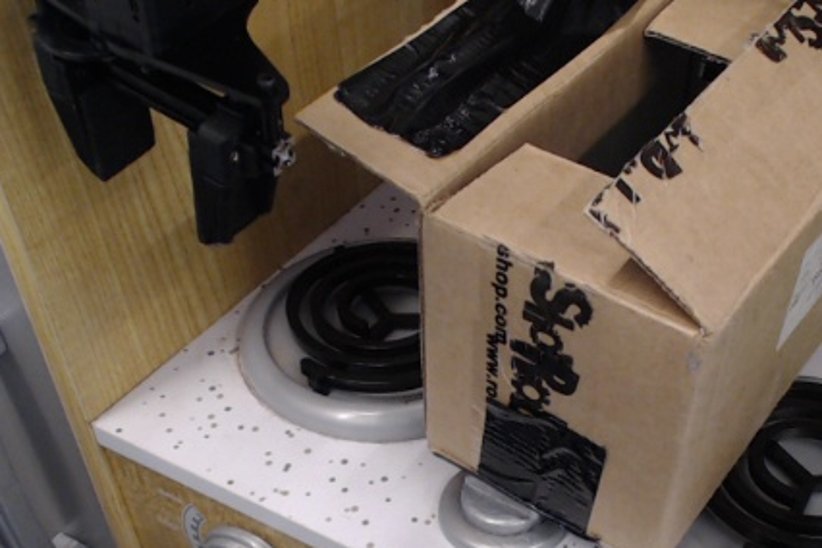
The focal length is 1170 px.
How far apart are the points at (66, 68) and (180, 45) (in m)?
0.047
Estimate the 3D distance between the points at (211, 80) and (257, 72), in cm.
1.4
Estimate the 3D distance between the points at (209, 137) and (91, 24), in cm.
5.0
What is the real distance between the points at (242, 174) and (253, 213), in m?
0.033
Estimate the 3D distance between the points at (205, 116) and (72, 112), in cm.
5.6
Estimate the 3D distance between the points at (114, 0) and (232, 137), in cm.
4.9
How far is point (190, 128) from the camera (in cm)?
37.1
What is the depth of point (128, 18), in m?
0.343
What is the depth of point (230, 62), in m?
0.351
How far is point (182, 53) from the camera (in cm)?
35.0
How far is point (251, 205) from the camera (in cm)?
39.7
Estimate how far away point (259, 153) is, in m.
0.360
